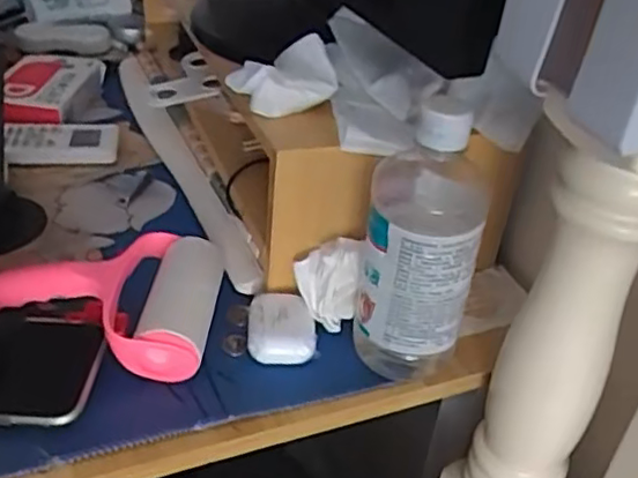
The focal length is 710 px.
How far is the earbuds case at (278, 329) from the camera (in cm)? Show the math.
Opposite edges: (282, 293), (282, 365)
Actual span ≈ 4.8 cm
Span in the image = 365 - 293 = 72 px
Depth = focal length × actual span / span in the image = 710 × 4.8 / 72 = 47.3 cm
